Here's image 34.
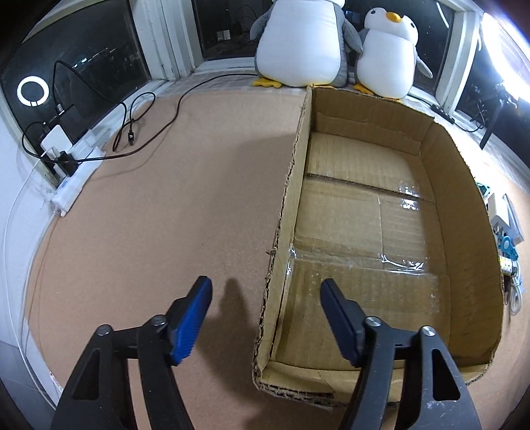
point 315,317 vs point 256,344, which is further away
Point 315,317 sits farther back.
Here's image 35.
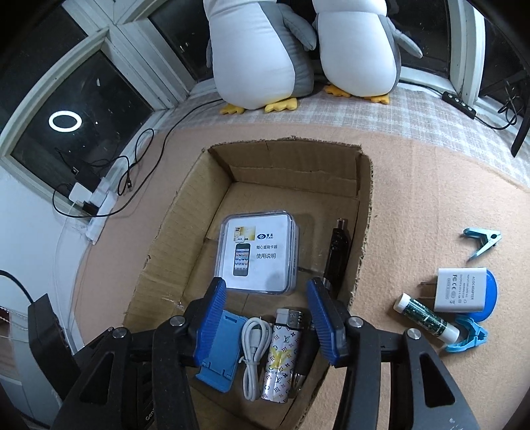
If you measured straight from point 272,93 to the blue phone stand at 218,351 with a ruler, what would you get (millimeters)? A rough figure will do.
Best guess: 352 millimeters.
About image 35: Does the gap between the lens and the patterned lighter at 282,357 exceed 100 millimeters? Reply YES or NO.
YES.
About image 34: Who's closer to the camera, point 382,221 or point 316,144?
Point 382,221 is closest.
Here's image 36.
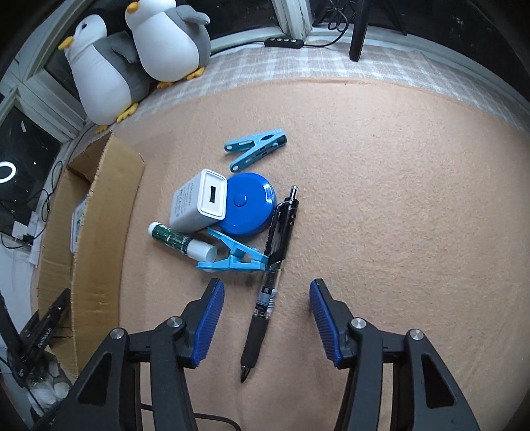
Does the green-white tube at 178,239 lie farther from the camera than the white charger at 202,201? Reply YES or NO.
YES.
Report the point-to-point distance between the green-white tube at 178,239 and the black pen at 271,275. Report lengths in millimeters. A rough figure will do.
About 78 millimeters.
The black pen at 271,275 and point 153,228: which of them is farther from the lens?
Point 153,228 lies farther out.
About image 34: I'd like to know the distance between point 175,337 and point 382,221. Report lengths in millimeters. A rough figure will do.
They're about 178 millimeters apart.
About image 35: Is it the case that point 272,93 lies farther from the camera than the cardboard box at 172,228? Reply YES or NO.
YES.
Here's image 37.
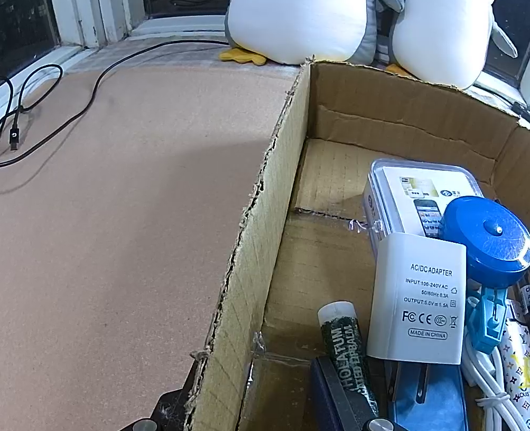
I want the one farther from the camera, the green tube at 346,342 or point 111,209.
It would be point 111,209.
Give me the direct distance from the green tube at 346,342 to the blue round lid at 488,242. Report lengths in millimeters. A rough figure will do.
I'd say 77 millimeters.
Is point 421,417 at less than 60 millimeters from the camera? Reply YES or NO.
NO.
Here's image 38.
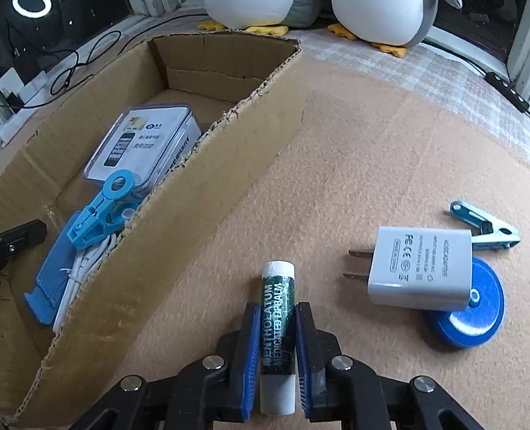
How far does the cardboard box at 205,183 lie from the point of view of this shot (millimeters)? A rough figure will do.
It's roughly 114 millimeters from the lens.
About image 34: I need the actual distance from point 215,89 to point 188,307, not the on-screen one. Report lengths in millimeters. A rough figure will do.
About 409 millimeters.
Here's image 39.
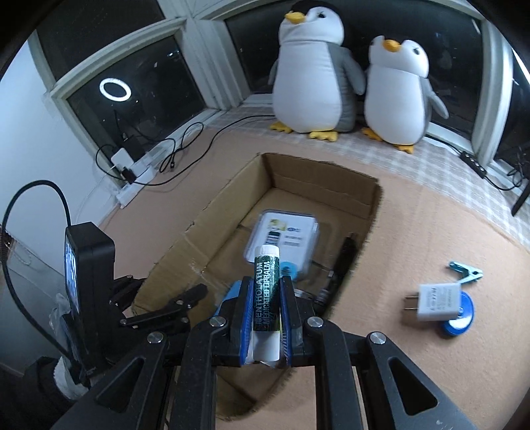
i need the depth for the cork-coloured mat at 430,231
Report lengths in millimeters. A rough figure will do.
Maybe 200 millimeters.
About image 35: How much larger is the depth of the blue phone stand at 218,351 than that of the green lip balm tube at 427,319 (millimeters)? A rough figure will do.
51 millimeters farther.
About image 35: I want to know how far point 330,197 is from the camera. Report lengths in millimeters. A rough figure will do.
The depth is 194 millimeters.
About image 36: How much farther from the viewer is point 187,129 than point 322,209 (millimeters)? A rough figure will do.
Around 67 millimeters deeper.
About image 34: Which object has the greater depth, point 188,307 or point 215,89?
Point 215,89.
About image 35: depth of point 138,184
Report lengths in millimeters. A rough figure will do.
Its depth is about 368 millimeters.
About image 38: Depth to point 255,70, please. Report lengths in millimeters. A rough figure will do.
Maybe 175 millimeters.
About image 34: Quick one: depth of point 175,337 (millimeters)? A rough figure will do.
Approximately 65 millimeters.
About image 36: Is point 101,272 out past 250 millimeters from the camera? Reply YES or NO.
NO.
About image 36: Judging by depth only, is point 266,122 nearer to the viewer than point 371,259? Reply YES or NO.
NO.
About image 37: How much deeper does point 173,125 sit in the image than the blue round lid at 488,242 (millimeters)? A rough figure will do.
139 millimeters behind.
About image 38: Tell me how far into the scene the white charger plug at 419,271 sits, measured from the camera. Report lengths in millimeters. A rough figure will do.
Around 97 millimeters.
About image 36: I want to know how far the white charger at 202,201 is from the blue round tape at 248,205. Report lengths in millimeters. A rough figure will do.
About 34 millimeters.
